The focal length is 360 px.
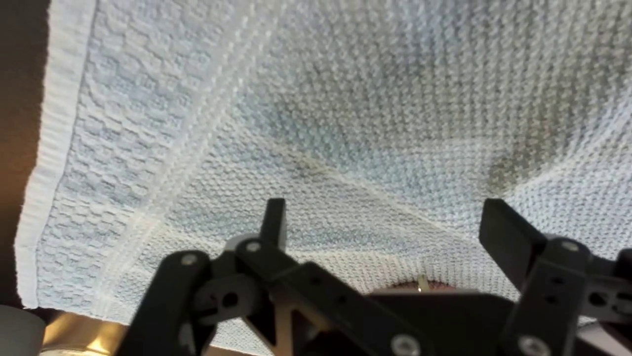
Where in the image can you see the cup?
(432, 285)

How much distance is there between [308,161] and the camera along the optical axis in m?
0.168

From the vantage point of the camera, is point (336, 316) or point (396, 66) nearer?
point (336, 316)

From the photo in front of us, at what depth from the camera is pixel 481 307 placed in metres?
0.091

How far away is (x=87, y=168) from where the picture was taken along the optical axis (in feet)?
0.570

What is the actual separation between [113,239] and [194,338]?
0.154 meters

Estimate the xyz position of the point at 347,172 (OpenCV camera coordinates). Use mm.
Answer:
(14, -3, 172)

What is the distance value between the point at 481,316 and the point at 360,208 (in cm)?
10.8

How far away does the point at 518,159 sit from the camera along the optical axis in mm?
161

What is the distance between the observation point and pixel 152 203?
0.631ft

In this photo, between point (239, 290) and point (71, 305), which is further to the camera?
point (71, 305)

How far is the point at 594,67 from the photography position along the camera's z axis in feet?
0.426

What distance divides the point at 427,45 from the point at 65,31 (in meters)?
0.124

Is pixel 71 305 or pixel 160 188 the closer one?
pixel 160 188

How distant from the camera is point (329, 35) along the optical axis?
12.4 centimetres

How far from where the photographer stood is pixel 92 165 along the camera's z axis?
17.3 cm

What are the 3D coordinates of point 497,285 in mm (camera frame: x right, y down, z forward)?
(126, 75, 254)

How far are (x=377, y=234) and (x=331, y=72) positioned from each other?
0.355 feet
